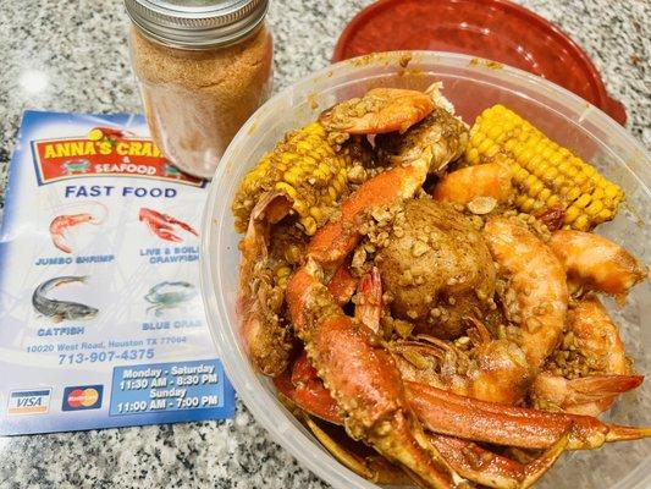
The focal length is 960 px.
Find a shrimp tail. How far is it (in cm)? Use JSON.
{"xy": [602, 386], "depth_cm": 40.4}
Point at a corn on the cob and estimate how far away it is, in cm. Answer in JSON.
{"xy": [544, 170], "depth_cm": 46.8}
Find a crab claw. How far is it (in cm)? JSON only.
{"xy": [379, 111], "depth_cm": 44.9}
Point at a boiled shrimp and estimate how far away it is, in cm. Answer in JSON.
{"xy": [530, 286], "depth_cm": 42.8}
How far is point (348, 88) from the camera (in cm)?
49.3
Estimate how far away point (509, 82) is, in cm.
50.0
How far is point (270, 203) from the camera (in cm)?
41.6
